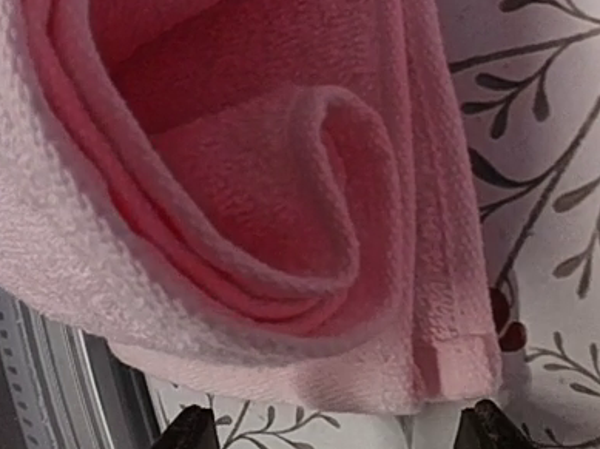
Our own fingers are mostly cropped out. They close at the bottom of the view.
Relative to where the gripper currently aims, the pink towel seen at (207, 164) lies 2.1 cm to the left and 5.2 cm up.
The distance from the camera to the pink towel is 8.1 cm.
